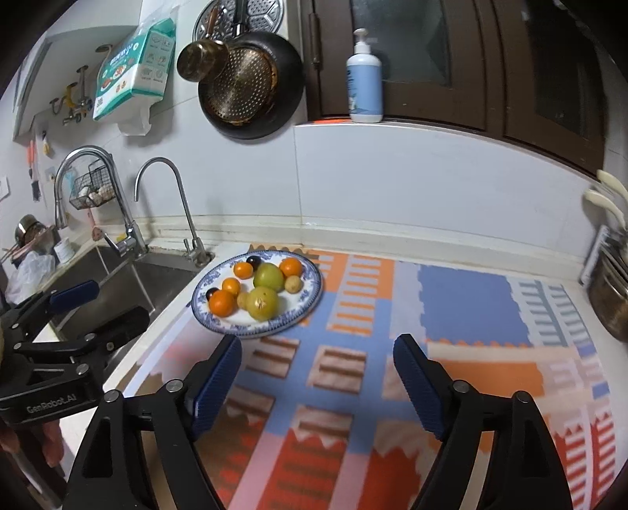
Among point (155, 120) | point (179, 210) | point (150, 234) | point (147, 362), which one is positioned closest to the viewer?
point (147, 362)

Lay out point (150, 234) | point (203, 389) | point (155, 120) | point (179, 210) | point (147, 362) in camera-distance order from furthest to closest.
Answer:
point (150, 234)
point (179, 210)
point (155, 120)
point (147, 362)
point (203, 389)

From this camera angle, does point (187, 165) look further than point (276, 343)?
Yes

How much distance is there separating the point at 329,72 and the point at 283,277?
16.17 inches

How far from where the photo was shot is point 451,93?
316mm

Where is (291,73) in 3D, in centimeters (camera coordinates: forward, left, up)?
(30.1, 4.3, 32.5)

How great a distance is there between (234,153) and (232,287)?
0.934ft

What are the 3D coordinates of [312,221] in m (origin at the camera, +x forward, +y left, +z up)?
(0.493, 0.010, 0.100)

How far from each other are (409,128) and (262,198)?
12.86 inches

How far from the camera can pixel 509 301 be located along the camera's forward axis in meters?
0.33

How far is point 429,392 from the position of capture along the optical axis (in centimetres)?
7.2

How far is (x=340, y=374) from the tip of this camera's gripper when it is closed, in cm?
16.1

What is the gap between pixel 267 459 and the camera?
180 millimetres

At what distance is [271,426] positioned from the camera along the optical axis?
0.695ft

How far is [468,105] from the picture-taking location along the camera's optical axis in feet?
1.04

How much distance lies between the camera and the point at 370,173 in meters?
0.40

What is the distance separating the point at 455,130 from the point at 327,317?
1.333 ft

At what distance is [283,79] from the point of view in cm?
30.3

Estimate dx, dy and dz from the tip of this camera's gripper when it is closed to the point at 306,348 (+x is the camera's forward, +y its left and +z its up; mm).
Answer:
(170, 16, -64)

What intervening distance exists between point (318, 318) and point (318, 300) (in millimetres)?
38

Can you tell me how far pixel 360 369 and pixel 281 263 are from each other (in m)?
0.22

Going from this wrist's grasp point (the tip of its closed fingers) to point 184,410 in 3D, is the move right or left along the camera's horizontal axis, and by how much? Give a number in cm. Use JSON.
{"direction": "left", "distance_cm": 4.6}

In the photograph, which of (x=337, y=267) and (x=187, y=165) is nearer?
(x=337, y=267)

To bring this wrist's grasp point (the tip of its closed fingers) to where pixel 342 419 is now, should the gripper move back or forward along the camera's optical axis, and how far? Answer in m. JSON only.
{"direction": "forward", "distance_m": 0.087}

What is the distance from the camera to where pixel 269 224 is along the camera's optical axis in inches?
20.31

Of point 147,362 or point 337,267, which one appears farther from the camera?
point 337,267

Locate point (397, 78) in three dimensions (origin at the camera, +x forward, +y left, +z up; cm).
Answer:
(33.9, -15.5, 37.0)
